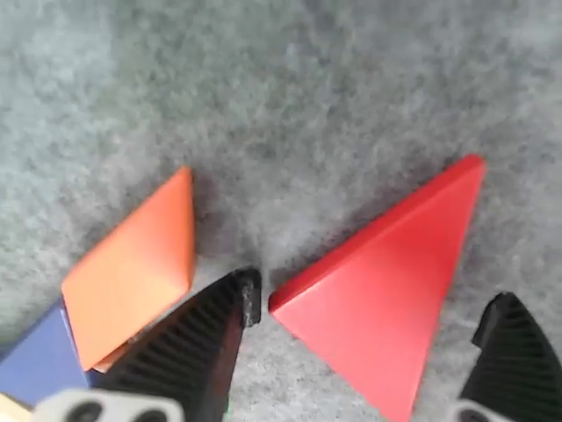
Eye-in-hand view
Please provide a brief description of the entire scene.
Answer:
A gripper with two black, ridged fingers is positioned over a mottled grey surface. A red triangular piece lies between the fingers, while orange, blue and pale cream pieces are gathered towards the lower left.
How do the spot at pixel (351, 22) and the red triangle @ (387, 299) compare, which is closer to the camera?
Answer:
the spot at pixel (351, 22)
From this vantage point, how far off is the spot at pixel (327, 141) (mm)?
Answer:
about 97 mm
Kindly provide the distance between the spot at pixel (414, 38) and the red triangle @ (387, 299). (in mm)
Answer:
about 67 mm
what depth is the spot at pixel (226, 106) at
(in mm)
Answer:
about 93 mm
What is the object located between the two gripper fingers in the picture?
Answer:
It is a flat red triangular piece.
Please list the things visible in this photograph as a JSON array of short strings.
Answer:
["red triangular piece", "orange four-sided piece", "blue piece", "pale cream piece", "black ridged gripper fingers", "mottled grey surface"]
